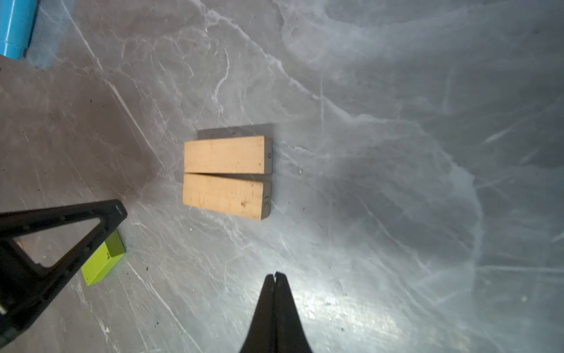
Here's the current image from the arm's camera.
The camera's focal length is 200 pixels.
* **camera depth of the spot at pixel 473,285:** 11 centimetres
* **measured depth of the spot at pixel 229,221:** 17 centimetres
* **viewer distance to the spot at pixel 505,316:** 10 centimetres
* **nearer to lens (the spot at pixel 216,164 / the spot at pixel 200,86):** the spot at pixel 216,164
